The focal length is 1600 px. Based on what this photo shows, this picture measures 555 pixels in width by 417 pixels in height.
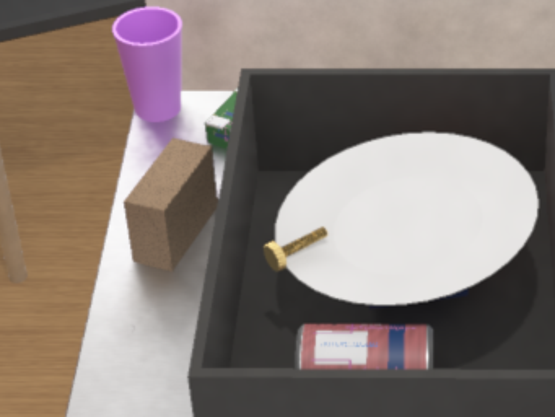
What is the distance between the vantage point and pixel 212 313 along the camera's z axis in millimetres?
1275

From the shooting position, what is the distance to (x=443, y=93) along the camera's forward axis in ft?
4.936

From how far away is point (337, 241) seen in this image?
1373 mm

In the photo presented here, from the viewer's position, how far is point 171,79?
1.629m

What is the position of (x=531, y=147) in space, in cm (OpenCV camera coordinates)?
(24.6, -5.9, 153.7)

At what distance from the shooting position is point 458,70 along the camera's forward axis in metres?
1.492

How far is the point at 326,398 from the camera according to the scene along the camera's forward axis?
3.991ft

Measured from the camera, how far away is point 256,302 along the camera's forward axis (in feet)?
4.726

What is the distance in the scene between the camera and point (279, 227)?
4.542ft

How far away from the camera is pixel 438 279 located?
1301 mm
